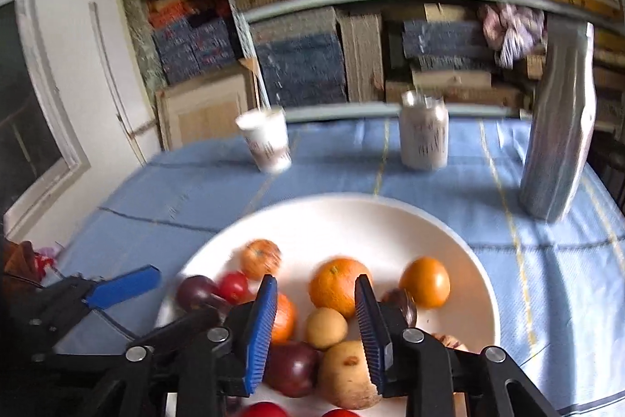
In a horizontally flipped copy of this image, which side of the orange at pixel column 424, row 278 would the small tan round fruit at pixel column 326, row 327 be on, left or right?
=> right
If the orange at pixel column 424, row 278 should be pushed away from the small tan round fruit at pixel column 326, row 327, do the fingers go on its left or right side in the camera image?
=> left
